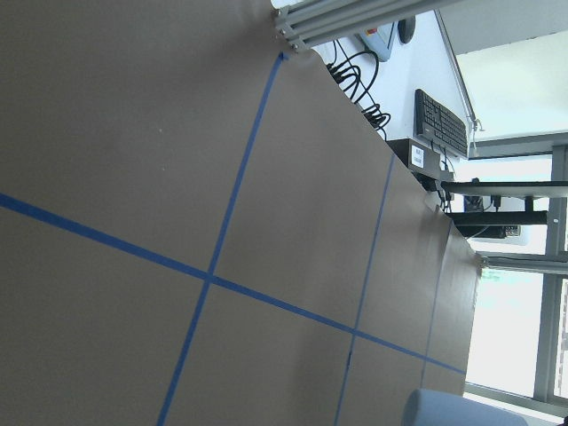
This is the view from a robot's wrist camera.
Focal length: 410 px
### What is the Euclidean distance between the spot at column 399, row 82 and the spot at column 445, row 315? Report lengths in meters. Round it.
0.68

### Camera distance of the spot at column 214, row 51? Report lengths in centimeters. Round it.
52

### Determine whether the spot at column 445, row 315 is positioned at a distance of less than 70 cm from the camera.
nope

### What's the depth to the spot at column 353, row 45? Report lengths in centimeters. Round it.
97

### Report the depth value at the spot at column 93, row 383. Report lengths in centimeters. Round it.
40

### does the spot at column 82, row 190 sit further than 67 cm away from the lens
nope

